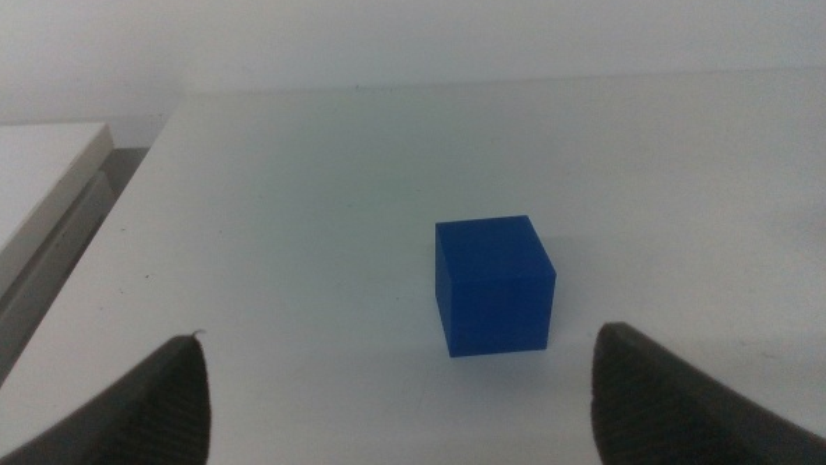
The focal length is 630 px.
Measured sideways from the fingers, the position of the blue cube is 4.9 cm to the right.
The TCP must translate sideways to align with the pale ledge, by 25.9 cm to the left.
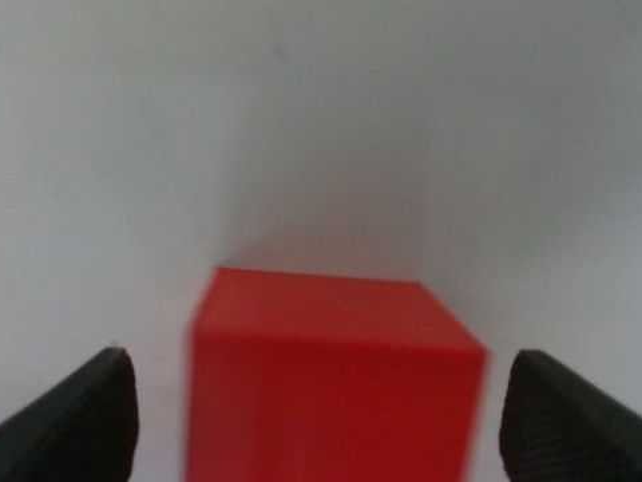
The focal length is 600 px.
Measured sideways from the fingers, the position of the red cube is 0.3 cm to the right.
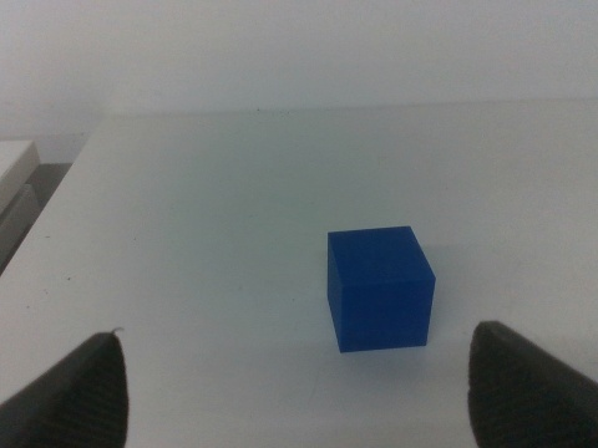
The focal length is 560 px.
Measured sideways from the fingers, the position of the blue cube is 4.8 cm to the right.
